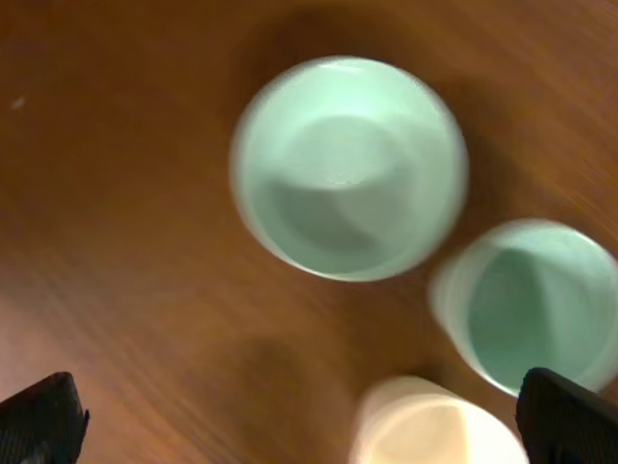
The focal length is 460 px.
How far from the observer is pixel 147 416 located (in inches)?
11.29

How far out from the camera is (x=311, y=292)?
290 millimetres

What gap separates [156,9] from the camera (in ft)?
1.001

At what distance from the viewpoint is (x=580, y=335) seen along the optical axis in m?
0.241

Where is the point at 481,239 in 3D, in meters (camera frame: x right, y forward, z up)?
(0.109, 0.292, -0.005)

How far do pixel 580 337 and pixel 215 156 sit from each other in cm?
23.5

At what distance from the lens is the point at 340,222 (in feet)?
0.955

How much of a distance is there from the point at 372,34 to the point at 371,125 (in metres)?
0.063

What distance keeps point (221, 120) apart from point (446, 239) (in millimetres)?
163

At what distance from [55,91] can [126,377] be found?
0.633 ft

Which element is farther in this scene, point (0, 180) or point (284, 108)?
point (0, 180)

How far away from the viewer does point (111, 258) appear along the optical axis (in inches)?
11.55

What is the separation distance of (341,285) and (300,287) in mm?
26

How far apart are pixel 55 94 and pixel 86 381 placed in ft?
0.619

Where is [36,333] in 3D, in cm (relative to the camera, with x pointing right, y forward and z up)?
(-17.5, 29.1, -6.5)

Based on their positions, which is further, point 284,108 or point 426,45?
point 426,45

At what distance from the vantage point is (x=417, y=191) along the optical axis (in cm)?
28.9

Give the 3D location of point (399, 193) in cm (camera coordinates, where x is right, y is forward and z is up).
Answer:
(5.7, 29.1, 2.5)

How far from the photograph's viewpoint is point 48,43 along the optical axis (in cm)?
30.4

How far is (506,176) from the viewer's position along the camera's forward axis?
0.295 meters
